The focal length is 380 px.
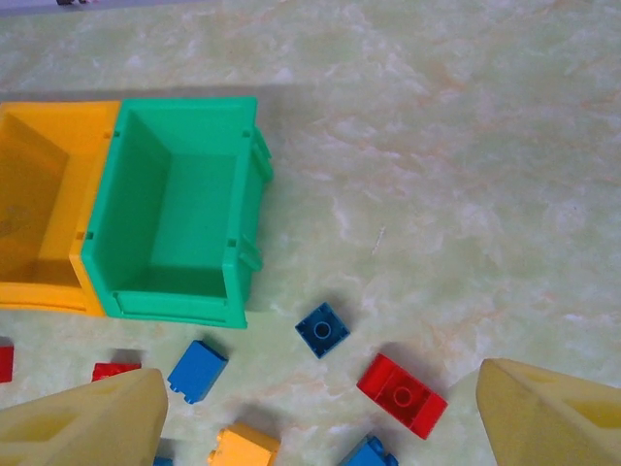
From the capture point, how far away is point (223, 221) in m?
0.358

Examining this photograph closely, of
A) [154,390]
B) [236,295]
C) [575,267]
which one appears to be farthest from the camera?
[575,267]

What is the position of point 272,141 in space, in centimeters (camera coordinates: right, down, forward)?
(-4.1, -9.3, 38.2)

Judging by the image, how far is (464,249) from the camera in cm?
32.4

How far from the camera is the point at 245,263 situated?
294 mm

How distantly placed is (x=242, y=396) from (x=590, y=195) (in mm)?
343

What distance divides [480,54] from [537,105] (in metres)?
0.078

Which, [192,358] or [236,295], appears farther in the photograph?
[192,358]

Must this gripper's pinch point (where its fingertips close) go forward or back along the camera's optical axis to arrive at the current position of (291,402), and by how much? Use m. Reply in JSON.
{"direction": "forward", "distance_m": 0.212}

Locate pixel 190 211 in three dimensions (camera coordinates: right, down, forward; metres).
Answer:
(-0.119, -0.022, 0.366)

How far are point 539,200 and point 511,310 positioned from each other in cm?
10.1

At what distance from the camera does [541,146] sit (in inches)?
13.52

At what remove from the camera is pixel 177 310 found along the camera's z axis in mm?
300

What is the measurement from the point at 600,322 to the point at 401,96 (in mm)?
263

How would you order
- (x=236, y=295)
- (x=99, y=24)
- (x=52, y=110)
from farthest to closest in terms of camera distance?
(x=99, y=24) > (x=52, y=110) > (x=236, y=295)

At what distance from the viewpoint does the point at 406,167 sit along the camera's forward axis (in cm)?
35.4

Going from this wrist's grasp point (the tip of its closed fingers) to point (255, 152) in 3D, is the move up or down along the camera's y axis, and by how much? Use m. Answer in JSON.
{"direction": "up", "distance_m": 0.102}

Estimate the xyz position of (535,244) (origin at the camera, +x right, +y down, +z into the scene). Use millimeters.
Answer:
(188, 9, 318)

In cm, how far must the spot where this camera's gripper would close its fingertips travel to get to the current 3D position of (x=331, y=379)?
22.9

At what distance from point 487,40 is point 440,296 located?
0.891 feet

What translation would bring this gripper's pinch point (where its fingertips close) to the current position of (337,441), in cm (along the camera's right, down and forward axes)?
(1.7, 12.5, 19.9)

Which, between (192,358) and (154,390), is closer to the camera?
(154,390)

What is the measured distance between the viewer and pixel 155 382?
0.294ft

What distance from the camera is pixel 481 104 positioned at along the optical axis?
1.195 ft

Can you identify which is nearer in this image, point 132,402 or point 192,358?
point 132,402

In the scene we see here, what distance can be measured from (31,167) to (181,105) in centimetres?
17.5

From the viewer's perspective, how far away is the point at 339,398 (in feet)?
0.987
